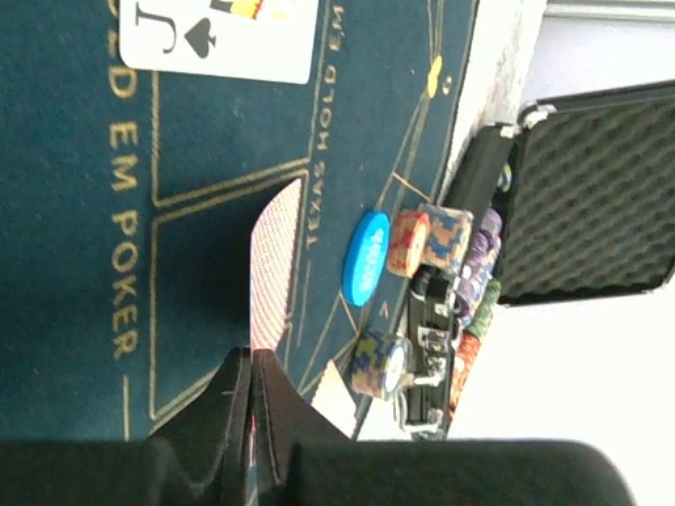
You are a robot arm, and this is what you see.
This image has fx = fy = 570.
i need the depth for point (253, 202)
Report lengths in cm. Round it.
18 centimetres.

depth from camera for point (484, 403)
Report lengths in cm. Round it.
87 centimetres.

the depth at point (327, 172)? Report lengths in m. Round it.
0.23 metres.

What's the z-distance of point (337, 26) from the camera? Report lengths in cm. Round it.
21 centimetres.

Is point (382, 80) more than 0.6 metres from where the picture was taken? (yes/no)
No.

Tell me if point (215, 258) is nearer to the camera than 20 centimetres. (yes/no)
Yes.

